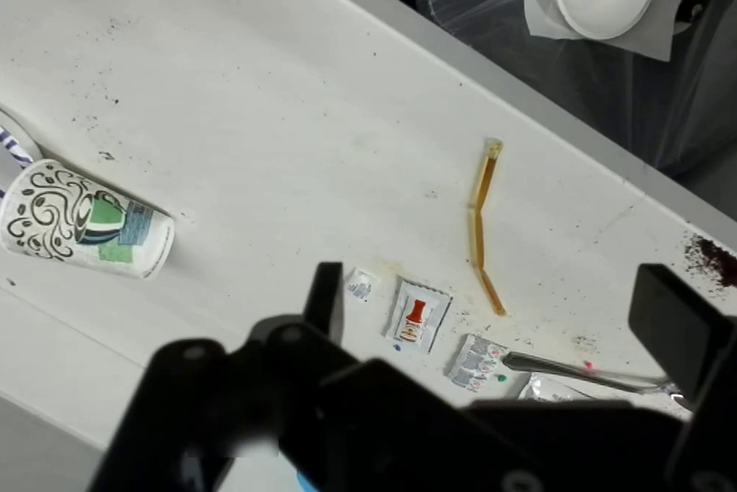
The real width of the paper cup at pixel (x=86, y=222) is roughly 76 millimeters.
The distance between the lens and the sauce packet at pixel (x=417, y=318) is 462 millimeters.
From the viewpoint of this photo, the paper cup at pixel (x=86, y=222) is 455 millimeters away.
